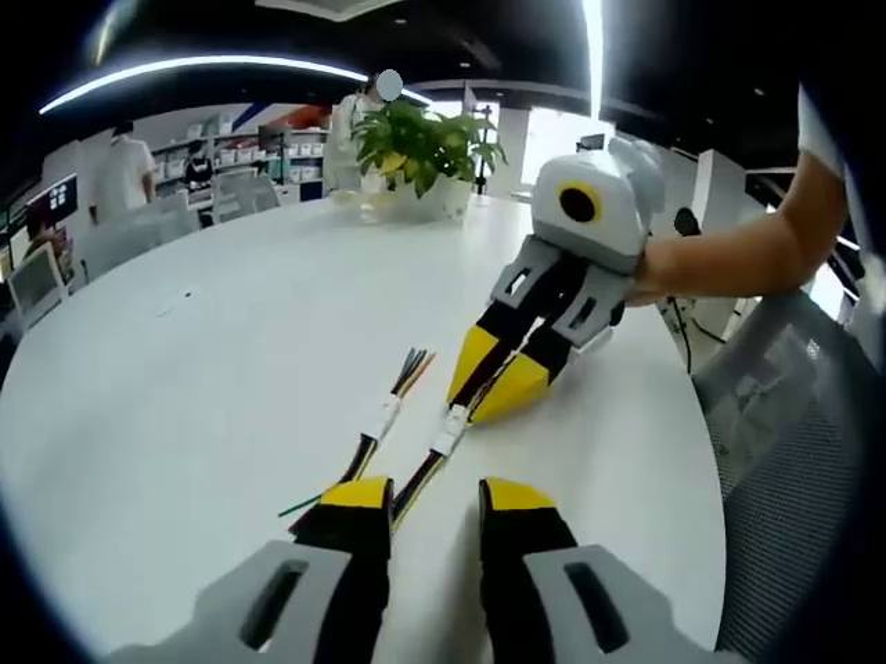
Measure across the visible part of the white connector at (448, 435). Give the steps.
True size ≈ 2.9 cm
Endpoints: (440, 453), (463, 407)
Apparent size = √((463 − 440)² + (453 − 407)²) = 51 px
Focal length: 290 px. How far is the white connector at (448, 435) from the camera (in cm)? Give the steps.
Depth = focal length × true size ÷ apparent size = 290 × 2.9 ÷ 51 = 16.5 cm
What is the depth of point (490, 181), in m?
4.426
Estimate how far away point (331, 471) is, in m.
0.134
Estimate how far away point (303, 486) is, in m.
0.124
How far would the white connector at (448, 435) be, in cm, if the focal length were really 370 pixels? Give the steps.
Depth = focal length × true size ÷ apparent size = 370 × 2.9 ÷ 51 = 21.0 cm
